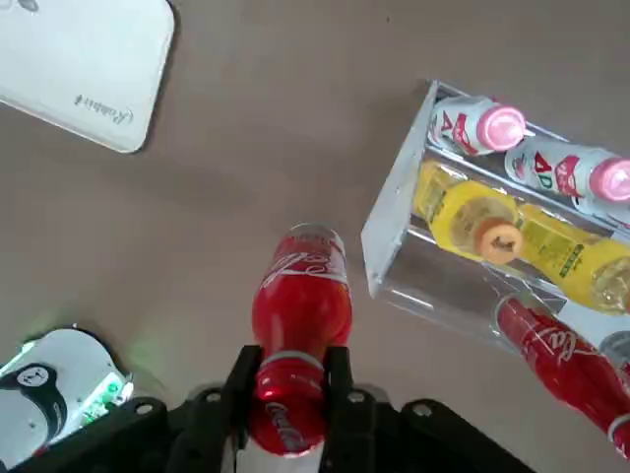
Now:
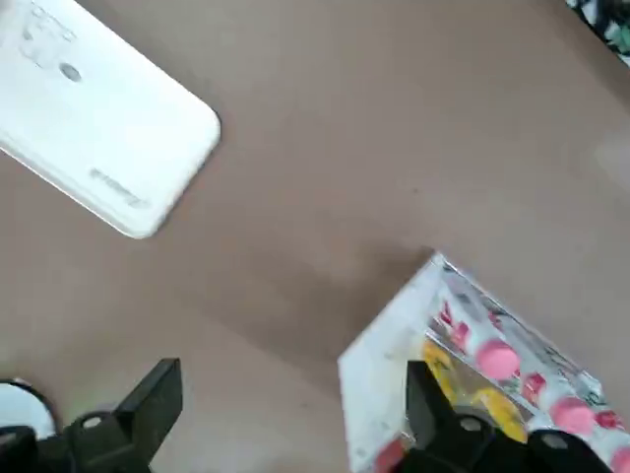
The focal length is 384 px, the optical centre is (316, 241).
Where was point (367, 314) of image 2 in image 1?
[376, 175]
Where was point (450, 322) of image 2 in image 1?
[449, 126]
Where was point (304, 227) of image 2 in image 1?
[285, 95]
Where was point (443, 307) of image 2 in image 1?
[442, 120]
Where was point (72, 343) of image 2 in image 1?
[107, 278]
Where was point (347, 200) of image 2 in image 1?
[320, 52]
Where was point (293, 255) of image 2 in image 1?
[283, 130]
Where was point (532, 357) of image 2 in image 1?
[561, 146]
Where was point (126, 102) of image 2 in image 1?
[83, 18]
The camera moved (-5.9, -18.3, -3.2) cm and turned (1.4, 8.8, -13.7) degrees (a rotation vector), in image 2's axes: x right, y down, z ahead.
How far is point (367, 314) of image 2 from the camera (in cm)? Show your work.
Same point in image 1: (376, 175)
Lens distortion: small
Without the rotation = (376, 175) rotated by (-1.4, -8.8, 13.7) degrees = (329, 194)
Shift in y = 194 - 314 = -120 px
Pixels from centre = 194 - 241 = -47 px
Depth = (focal length × move down - pixels from centre × move ahead) / shift = (384 × (-18.3) - (-47) × (-3.2)) / (-120) = (-7027.2 - 150.4) / (-120) = -7177.6 / (-120) = 59.8 cm
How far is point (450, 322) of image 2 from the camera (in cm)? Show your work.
Same point in image 1: (449, 126)
Lens distortion: small
Without the rotation = (449, 126) rotated by (-1.4, -8.8, 13.7) degrees = (407, 167)
Shift in y = 167 - 322 = -155 px
Pixels from centre = 167 - 241 = -74 px
Depth = (focal length × move down - pixels from centre × move ahead) / shift = (384 × (-18.3) - (-74) × (-3.2)) / (-155) = (-7027.2 - 236.8) / (-155) = -7264 / (-155) = 46.9 cm
